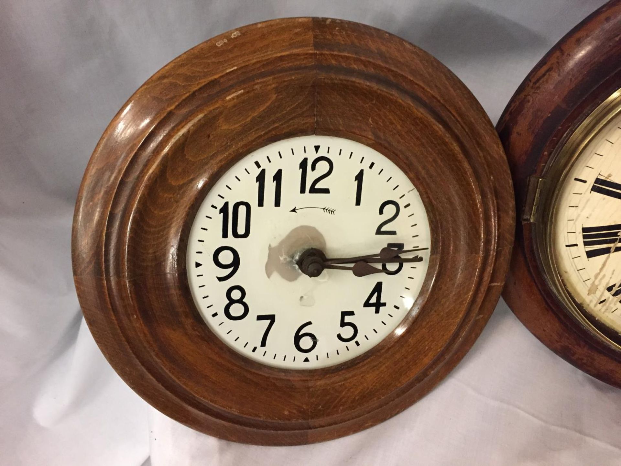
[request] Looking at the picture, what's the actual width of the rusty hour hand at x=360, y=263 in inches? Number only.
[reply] 0.5
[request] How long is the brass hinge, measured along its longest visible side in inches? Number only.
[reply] 1.4
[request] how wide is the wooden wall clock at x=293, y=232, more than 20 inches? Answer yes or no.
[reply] no
